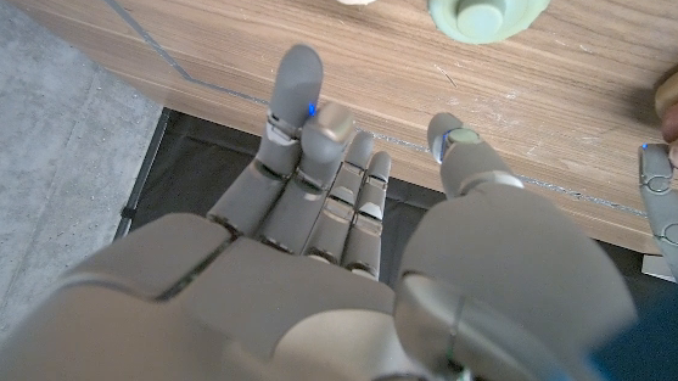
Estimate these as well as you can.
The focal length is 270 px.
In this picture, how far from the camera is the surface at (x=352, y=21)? 22.2 centimetres
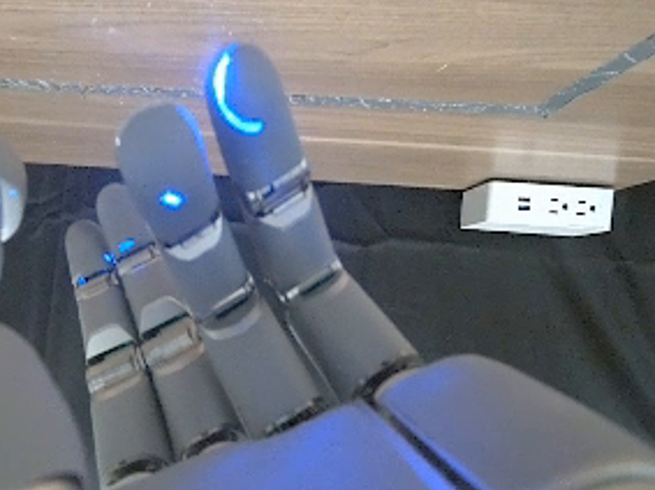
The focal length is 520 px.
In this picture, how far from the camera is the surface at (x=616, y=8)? 31.1 centimetres
